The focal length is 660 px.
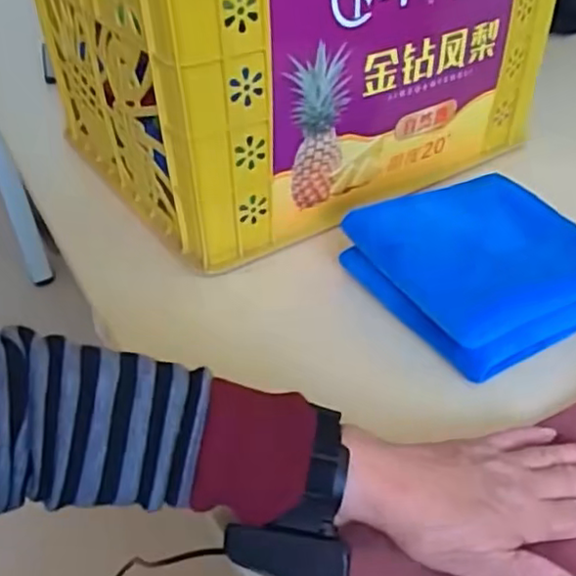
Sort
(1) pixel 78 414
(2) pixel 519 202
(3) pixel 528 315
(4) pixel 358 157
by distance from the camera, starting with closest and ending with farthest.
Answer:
(1) pixel 78 414, (3) pixel 528 315, (2) pixel 519 202, (4) pixel 358 157

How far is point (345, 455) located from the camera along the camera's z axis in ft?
1.194

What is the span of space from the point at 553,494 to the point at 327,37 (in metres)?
0.390

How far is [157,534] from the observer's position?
0.518m

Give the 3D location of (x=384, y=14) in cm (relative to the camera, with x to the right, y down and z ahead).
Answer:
(8.5, -24.1, 57.5)

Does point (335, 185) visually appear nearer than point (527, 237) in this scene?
No

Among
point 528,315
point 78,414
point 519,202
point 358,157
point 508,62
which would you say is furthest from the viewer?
point 508,62

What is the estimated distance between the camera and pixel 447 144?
0.733 meters

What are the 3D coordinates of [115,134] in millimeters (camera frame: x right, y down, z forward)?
(-183, -163, 700)

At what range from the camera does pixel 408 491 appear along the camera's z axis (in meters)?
0.366

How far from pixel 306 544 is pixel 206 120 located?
1.080 feet

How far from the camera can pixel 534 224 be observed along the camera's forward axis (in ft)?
1.789

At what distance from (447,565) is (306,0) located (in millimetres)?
422

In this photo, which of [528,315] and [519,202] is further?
[519,202]

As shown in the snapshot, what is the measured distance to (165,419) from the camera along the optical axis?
35.1 centimetres

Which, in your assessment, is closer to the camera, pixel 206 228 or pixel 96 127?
pixel 206 228

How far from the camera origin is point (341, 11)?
1.787 feet

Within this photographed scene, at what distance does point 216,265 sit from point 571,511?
359 mm

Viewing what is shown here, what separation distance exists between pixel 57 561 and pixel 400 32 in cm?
52.7

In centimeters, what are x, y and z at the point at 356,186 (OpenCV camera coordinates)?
(7.1, -10.5, 67.8)

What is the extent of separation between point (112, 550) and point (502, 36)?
0.617m

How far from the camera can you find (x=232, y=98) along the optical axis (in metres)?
0.532

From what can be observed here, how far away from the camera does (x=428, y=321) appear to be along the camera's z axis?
50.9 centimetres
